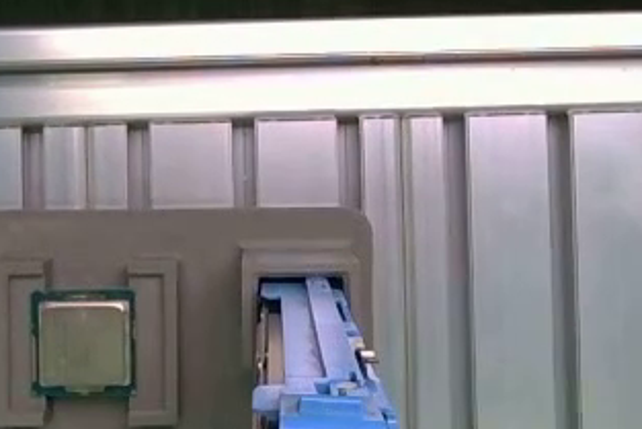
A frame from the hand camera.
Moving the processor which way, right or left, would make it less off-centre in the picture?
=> right
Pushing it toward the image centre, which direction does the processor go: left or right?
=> right
